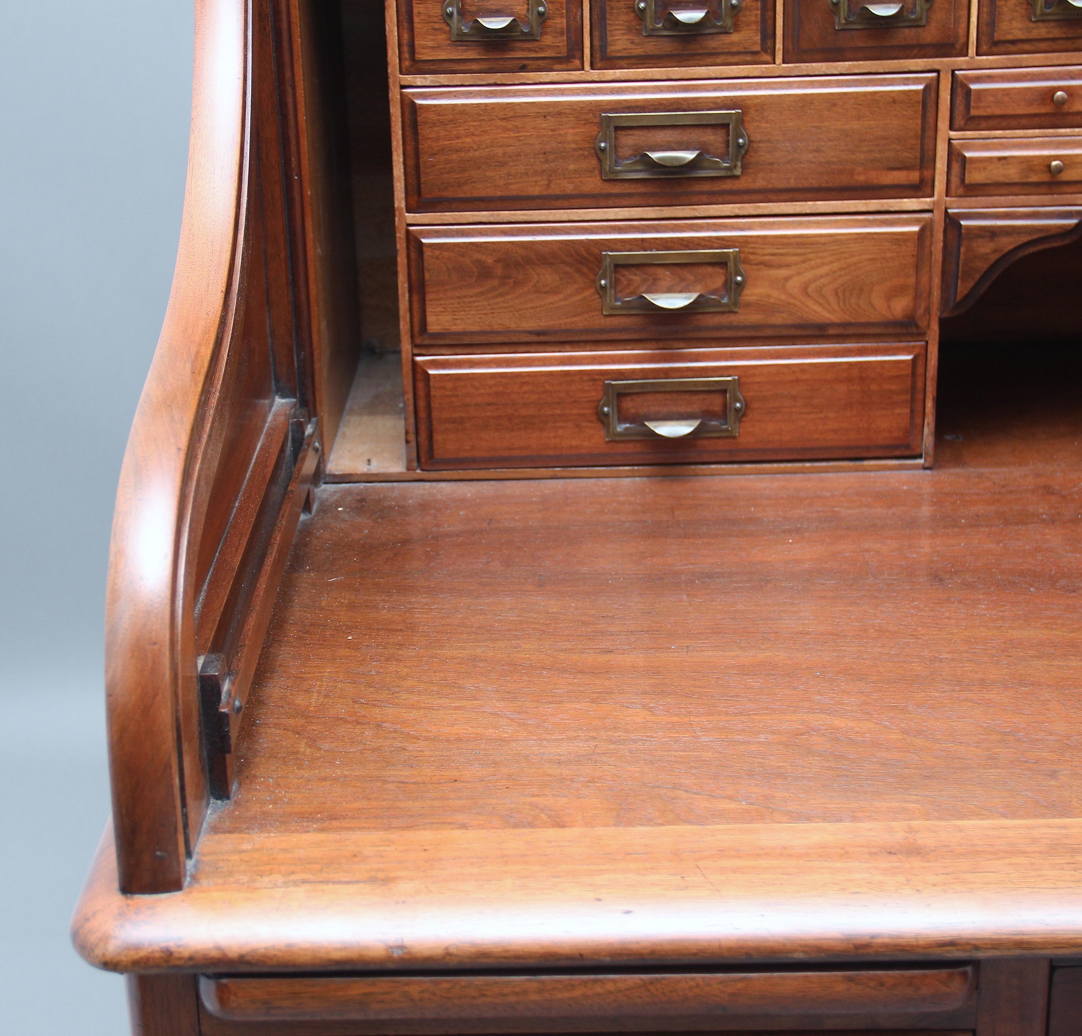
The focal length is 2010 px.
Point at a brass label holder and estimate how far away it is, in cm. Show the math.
Position in the image: (670, 156)
Endpoints: (594, 149), (746, 144)
Span in pixels = sqrt((746 - 594)^2 + (149 - 144)^2) = 152 px
Physical span ≈ 8.0 cm
Depth = focal length * physical span / span in pixels = 2010 * 8.0 / 152 = 105.8 cm
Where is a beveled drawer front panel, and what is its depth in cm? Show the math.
Position in the image: (576, 156)
Endpoints: (407, 152), (931, 134)
Span in pixels = sqrt((931 - 407)^2 + (152 - 134)^2) = 524 px
Physical span ≈ 27.4 cm
Depth = focal length * physical span / span in pixels = 2010 * 27.4 / 524 = 105.1 cm
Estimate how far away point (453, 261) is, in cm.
106.8
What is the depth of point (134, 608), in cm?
76.7
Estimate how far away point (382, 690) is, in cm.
88.2
